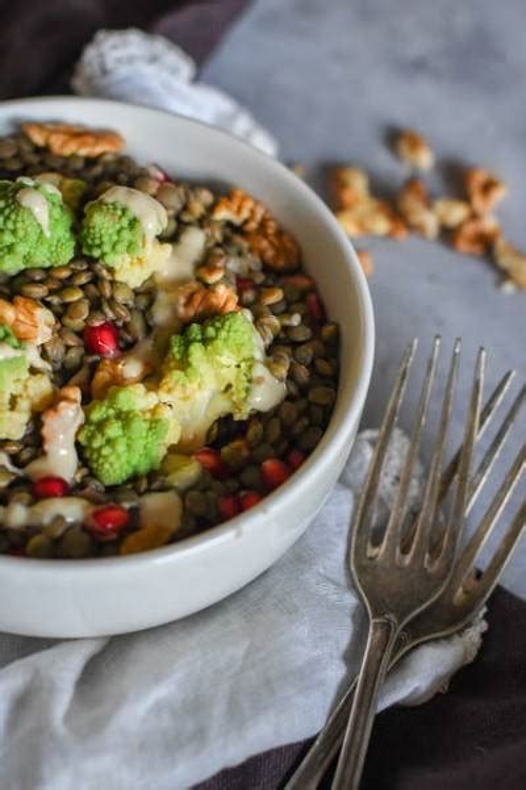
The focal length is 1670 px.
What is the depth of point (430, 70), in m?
0.75
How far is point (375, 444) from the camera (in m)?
0.58
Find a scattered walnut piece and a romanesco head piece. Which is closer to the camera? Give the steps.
Scattered walnut piece: pixel (74, 139), depth ~ 57.9 cm
Romanesco head piece: pixel (208, 375), depth ~ 52.1 cm
Depths: 52.1 < 57.9
Closer to the camera: romanesco head piece
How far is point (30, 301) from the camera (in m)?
0.53
